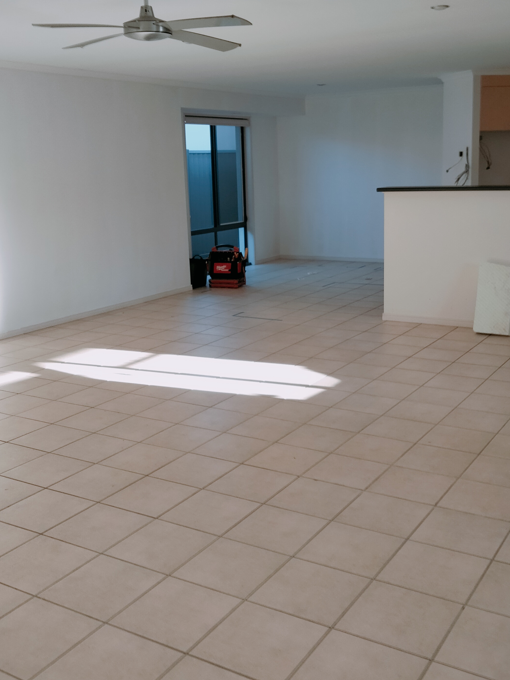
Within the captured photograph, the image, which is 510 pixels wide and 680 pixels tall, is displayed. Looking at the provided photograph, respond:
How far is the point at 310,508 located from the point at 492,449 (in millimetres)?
1114

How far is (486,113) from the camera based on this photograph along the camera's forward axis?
794 cm

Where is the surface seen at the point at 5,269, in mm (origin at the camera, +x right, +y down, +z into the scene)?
(-2179, -619, 6533)

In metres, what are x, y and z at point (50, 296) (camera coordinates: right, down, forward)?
(-1.92, -0.41, 7.02)

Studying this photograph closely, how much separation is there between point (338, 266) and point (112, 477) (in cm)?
694

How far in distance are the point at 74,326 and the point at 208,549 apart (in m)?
4.55

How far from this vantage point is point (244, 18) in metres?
4.70

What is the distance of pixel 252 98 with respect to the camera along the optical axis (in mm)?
9503

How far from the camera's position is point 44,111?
670 centimetres

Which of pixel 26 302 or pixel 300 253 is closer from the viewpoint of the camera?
pixel 26 302

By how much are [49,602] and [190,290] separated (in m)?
6.37

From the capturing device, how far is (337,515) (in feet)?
10.2

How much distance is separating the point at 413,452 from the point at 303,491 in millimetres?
694

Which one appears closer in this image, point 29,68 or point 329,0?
point 329,0

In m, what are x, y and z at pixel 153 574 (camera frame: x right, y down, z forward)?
(-0.37, 0.85, 2.75)

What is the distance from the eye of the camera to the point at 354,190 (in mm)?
10177

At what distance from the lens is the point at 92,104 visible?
7.18 metres

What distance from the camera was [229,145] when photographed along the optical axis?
10088 millimetres

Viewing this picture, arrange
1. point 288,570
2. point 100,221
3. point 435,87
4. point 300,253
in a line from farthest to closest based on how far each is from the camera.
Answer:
1. point 300,253
2. point 435,87
3. point 100,221
4. point 288,570

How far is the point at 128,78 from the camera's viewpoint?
24.6 ft

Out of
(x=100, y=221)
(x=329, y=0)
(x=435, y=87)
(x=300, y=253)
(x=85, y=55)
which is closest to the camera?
(x=329, y=0)

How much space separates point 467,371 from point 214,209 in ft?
18.2
